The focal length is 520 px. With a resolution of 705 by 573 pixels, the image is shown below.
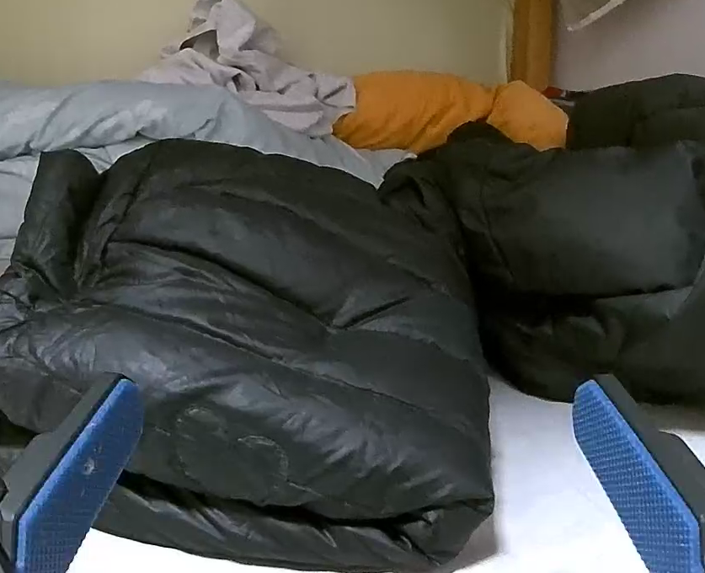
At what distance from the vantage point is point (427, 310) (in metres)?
0.243

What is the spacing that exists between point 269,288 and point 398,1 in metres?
1.015

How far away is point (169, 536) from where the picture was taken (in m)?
0.193

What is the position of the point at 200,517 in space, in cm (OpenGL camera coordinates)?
(-6.2, -9.6, -19.2)

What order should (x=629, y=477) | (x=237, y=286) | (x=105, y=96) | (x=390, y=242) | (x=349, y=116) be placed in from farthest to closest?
(x=349, y=116) → (x=105, y=96) → (x=390, y=242) → (x=237, y=286) → (x=629, y=477)

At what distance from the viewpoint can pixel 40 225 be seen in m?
0.237

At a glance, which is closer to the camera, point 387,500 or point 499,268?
point 387,500

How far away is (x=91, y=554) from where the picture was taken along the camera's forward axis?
0.615 feet

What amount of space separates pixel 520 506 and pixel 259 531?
0.129m

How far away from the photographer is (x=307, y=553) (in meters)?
0.187

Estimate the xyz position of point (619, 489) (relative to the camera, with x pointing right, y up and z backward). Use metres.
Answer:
(0.053, -0.042, -0.089)

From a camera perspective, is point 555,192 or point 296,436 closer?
point 296,436

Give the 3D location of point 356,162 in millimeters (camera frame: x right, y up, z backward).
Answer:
(7, 196, -805)

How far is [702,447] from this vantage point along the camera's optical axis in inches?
10.47

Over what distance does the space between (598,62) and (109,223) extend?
980 millimetres

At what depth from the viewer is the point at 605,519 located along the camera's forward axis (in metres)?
0.217

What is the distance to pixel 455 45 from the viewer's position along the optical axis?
42.07 inches

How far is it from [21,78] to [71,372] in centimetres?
104.3

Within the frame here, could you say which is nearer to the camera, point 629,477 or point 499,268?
point 629,477

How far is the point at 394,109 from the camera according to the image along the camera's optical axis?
88.6cm

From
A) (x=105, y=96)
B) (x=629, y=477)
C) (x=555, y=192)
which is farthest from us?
(x=105, y=96)

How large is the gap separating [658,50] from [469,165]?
67.6cm

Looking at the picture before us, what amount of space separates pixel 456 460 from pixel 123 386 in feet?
0.406
